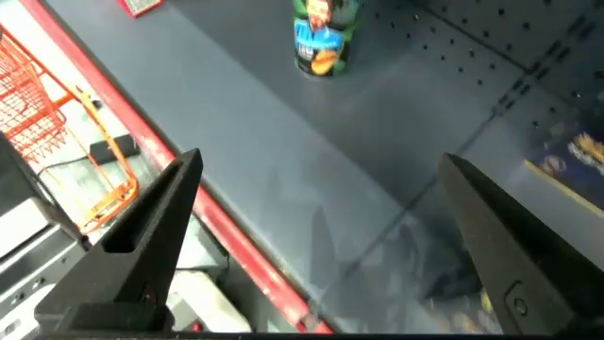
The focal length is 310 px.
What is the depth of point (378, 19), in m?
0.394
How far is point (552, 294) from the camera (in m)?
0.067
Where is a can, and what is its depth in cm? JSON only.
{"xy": [326, 17], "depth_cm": 28.8}
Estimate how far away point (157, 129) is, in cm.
34.5
